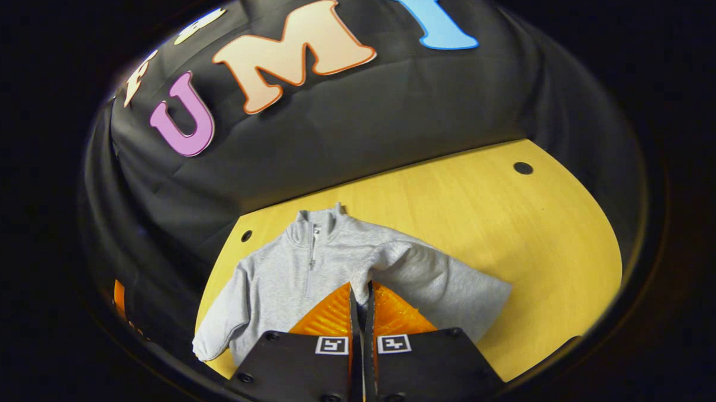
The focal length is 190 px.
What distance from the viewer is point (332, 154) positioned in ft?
1.671

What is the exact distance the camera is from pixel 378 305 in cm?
9.9

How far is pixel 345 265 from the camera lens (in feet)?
1.066

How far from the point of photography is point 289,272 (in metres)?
0.369

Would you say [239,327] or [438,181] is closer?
[239,327]

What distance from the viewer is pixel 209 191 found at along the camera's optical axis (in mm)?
535

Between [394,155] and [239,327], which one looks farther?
[394,155]

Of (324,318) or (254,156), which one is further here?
(254,156)

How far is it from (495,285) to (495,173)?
1.123 ft

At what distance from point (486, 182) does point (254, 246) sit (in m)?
0.682

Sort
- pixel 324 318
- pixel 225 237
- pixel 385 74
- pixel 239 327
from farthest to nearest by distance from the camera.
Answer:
1. pixel 225 237
2. pixel 385 74
3. pixel 239 327
4. pixel 324 318

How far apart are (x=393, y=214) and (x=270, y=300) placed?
1.148ft

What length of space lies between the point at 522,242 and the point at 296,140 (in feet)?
1.930

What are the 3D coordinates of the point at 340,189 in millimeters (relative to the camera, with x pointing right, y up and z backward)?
(-54, 40, -579)

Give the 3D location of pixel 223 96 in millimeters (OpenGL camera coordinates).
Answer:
(-374, 332, -343)

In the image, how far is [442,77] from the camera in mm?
335

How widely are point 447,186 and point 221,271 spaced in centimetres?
74.3

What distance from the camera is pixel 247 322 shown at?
27.4cm

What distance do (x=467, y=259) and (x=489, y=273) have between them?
49 millimetres

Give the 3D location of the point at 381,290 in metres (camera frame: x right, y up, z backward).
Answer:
(0.016, -0.071, -0.119)

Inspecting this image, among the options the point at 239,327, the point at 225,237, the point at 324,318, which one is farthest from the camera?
the point at 225,237

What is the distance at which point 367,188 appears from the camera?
1.742 ft

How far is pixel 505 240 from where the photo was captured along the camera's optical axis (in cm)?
25.3
